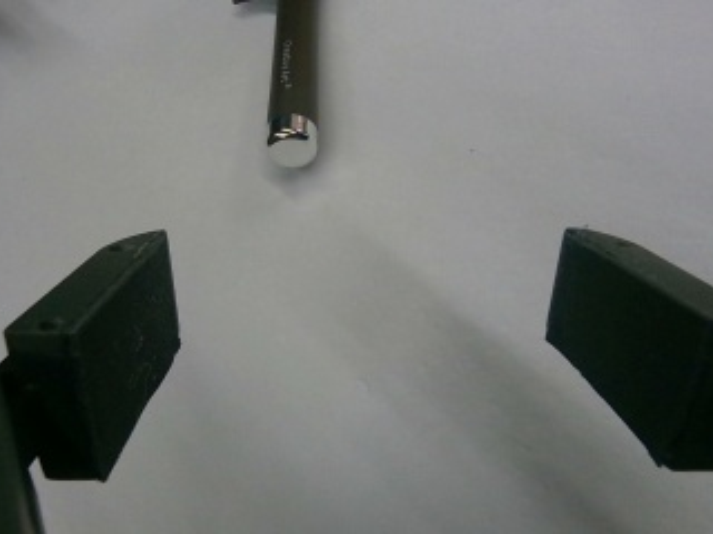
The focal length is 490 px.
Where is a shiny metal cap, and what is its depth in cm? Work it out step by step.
Location: (292, 139)
Endpoints: (292, 114), (292, 165)
Size in pixels = 165 − 114 = 51 px
True size ≈ 1.8 cm
Distance from the camera = focal length × true size ÷ size in pixels = 490 × 1.8 ÷ 51 = 17.3 cm
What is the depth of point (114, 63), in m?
0.256
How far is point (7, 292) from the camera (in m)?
0.202
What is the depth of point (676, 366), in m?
0.071
